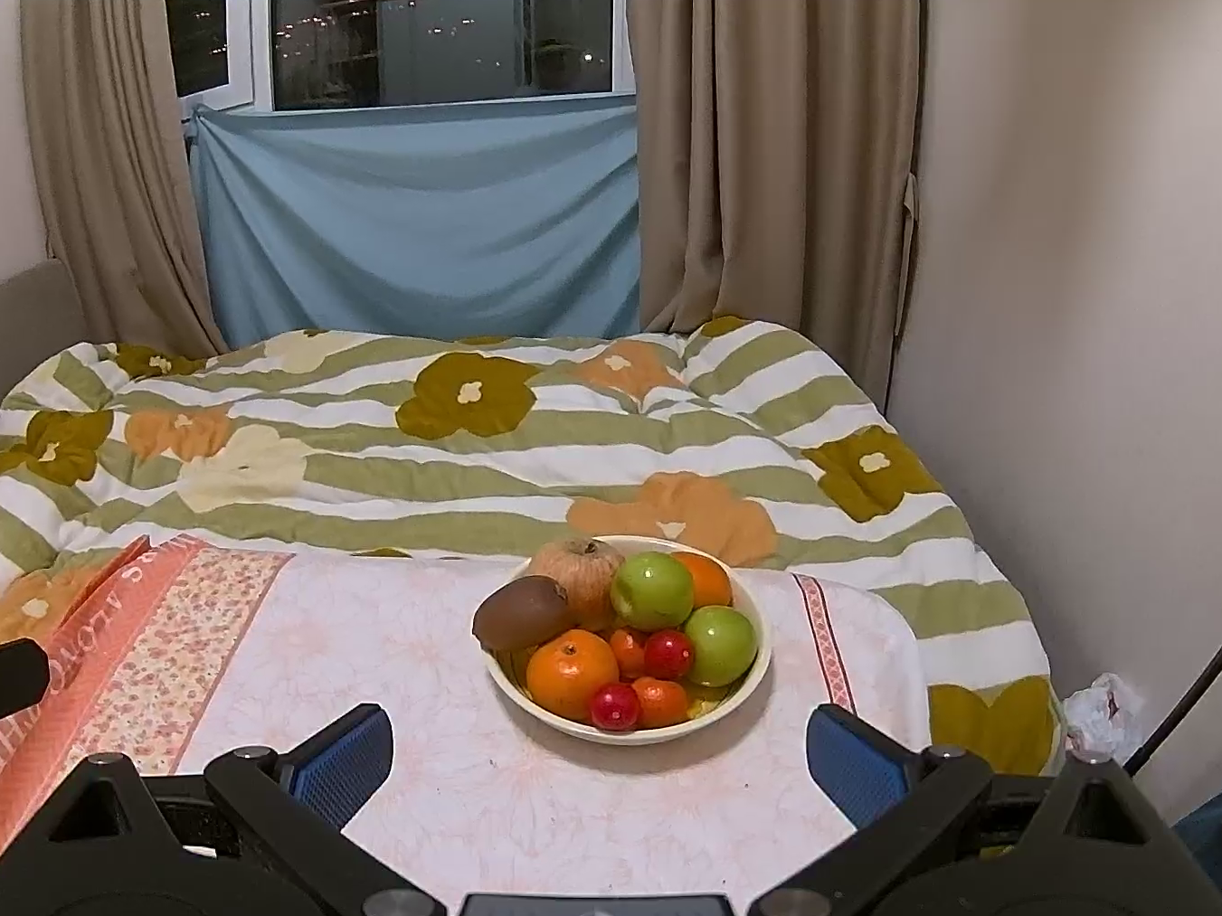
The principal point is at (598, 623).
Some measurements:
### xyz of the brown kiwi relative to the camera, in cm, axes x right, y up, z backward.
(-4.3, -3.6, -41.4)

